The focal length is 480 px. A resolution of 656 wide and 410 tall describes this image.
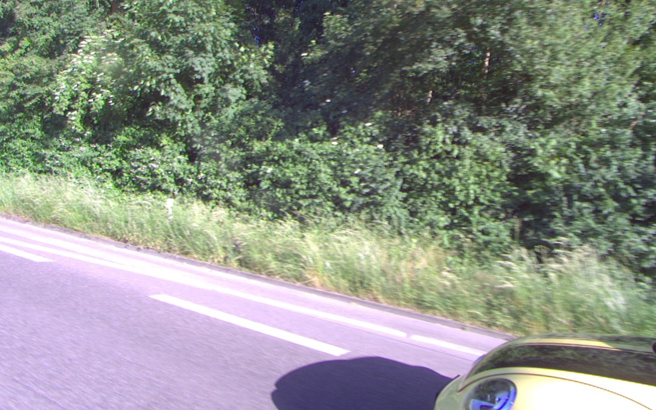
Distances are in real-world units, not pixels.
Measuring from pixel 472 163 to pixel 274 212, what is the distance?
5.44 meters

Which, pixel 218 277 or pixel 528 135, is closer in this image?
pixel 218 277

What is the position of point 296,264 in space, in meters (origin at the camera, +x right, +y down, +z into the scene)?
(-0.62, 1.12, 9.42)

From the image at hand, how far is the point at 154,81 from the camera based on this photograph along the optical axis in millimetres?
13992

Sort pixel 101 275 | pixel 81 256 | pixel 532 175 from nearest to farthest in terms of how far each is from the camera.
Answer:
pixel 101 275
pixel 81 256
pixel 532 175

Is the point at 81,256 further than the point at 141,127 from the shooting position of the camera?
No

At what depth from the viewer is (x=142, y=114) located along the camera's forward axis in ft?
54.9

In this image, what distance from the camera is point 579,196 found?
970 centimetres

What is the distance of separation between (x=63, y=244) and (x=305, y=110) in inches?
284

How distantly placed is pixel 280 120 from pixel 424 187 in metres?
4.46

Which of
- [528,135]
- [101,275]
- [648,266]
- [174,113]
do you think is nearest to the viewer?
[101,275]

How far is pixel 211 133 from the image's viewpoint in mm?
14839

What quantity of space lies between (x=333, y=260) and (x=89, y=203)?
24.7ft

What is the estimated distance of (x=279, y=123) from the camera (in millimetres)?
13281

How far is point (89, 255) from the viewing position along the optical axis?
9543 mm

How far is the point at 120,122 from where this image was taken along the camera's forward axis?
16595 millimetres

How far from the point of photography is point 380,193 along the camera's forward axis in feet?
38.2

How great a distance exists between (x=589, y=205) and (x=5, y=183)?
17.6m

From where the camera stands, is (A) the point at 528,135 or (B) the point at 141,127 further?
(B) the point at 141,127

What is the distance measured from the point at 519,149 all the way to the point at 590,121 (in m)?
1.80

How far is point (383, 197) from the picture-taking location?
11.5m

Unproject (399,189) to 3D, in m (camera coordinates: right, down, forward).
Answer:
(1.70, -0.35, 11.57)

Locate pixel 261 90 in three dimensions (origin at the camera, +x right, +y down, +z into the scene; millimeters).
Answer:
(-2149, -3518, 15378)
